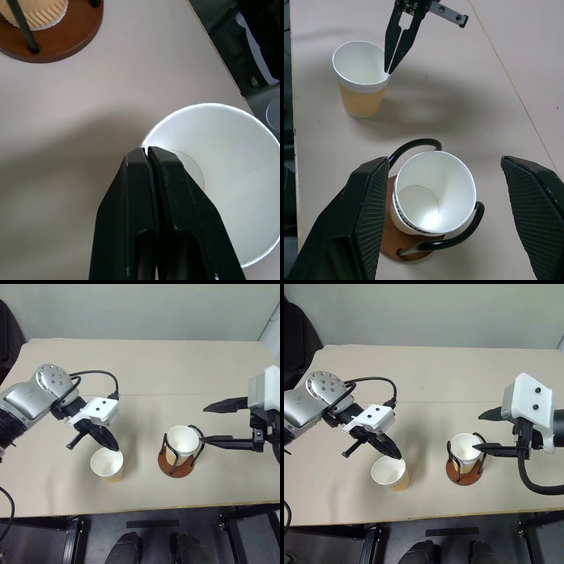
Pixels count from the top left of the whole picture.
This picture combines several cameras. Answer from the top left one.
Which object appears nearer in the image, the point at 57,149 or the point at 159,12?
the point at 57,149

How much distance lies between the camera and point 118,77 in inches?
8.36

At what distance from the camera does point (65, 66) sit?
0.670 ft

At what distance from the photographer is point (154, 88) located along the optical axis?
0.710ft

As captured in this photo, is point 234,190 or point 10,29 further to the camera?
point 10,29

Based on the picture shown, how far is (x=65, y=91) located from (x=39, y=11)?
60mm

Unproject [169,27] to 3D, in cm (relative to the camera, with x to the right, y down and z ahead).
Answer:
(2.6, -9.9, 22.8)

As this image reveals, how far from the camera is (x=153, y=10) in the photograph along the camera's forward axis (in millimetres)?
227

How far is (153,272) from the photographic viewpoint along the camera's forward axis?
0.067 m

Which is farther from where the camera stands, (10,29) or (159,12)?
(159,12)

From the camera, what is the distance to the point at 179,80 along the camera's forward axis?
0.222 meters

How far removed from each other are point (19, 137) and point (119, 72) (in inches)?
3.72

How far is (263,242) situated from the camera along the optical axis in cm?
12.2

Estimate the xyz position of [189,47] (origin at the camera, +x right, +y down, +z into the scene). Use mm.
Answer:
(43, -81, 228)

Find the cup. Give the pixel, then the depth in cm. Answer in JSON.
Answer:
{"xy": [236, 181], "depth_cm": 15.8}

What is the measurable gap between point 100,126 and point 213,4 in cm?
34.7

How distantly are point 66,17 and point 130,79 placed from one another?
0.071 m

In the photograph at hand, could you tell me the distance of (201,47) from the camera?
23.0 centimetres
